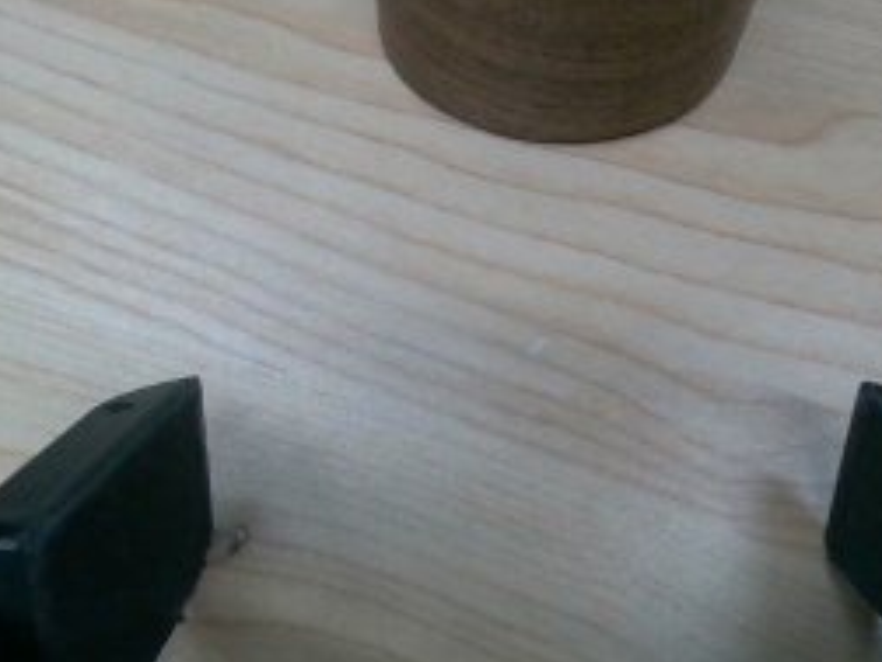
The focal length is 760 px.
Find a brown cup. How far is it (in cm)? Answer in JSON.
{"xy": [561, 54], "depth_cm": 11.7}
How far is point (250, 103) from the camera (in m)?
0.14
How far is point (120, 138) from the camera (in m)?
0.14
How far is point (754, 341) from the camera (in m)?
0.12
